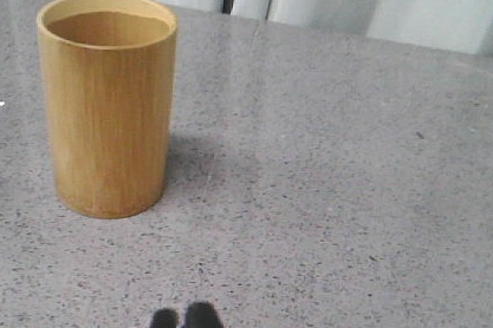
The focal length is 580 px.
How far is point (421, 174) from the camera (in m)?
0.470
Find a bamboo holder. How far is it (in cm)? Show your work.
Location: (109, 102)
Edge pixels: (46, 105), (170, 105)
Apparent size = 170 - 46 = 124 px
True size ≈ 7.6 cm
Distance = focal length × true size / apparent size = 580 × 7.6 / 124 = 35.5 cm
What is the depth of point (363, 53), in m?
0.625
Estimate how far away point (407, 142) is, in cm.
50.4
